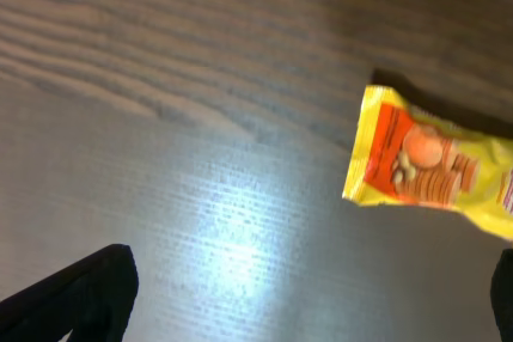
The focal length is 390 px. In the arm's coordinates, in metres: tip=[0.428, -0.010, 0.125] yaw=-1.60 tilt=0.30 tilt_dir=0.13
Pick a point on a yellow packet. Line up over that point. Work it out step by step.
Yellow packet: pixel (429, 164)
Spot straight below the gripper: (320, 149)
Gap right in the image ≈ 0.056 m
Gap up in the image ≈ 0.001 m
Image right, in the arm's axes = (cos(yaw), sin(yaw)) = (cos(-1.60), sin(-1.60)) = (-0.029, -1.000)
Image up, in the arm's axes = (-sin(yaw), cos(yaw)) = (1.000, -0.029)
Move = gap right × image right + gap up × image up = 0.056 × (-0.029, -1.000) + 0.001 × (1.000, -0.029) = (-0.001, -0.056) m
Goal = tip + move = (0.428, -0.010) + (-0.001, -0.056) = (0.427, -0.066) m
Length of the move = √((-0.001)² + (-0.056)²) = 0.056 m
Lined up already (within 0.02 m)? 0.056 ≥ 0.02, so no
